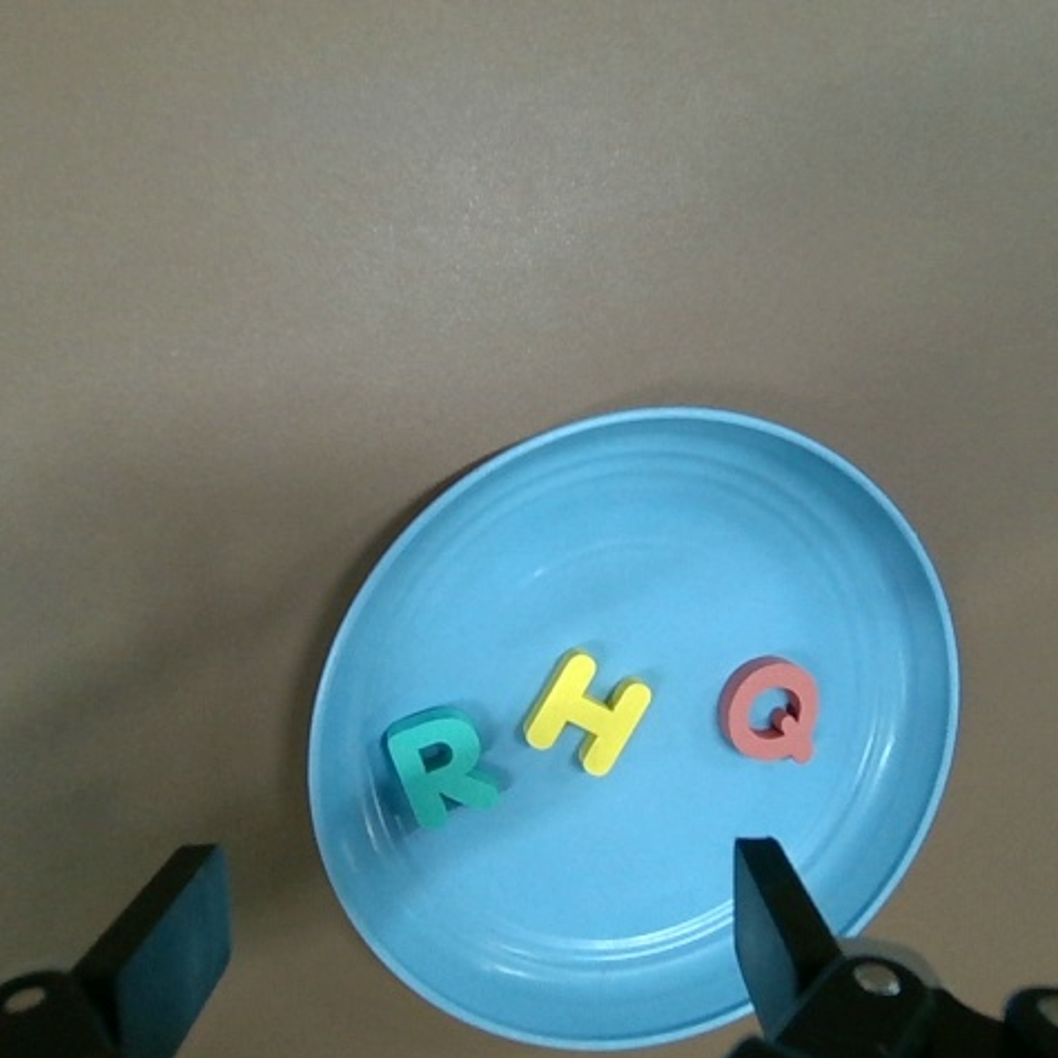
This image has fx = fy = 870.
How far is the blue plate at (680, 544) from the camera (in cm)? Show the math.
Real size ≈ 19.5 cm
Edge pixels: (357, 928), (905, 522)
Apparent size = sqrt((905 - 357)^2 + (928 - 522)^2) = 682 px
Distance = focal length * real size / apparent size = 870 * 19.5 / 682 = 24.9 cm
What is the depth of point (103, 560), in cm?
23.0
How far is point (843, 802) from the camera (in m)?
0.285
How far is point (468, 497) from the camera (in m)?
0.228
